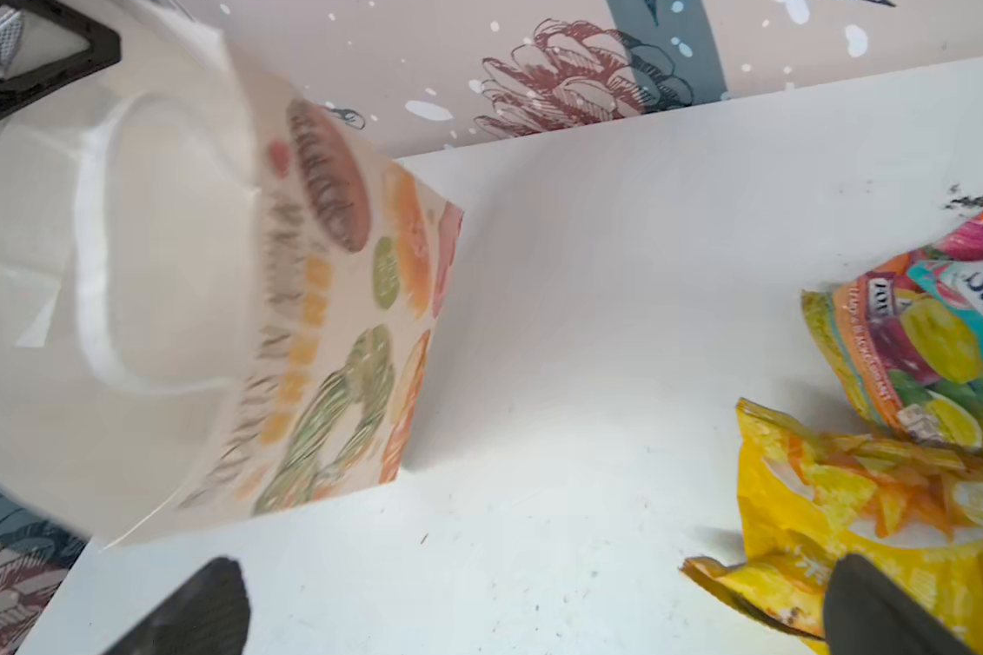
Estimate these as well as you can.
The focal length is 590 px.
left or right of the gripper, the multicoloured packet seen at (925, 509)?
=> The multicoloured packet seen at (925, 509)? right.
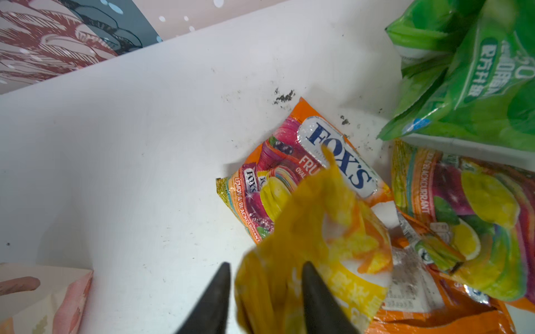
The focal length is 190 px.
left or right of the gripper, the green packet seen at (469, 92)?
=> The green packet seen at (469, 92)? right.
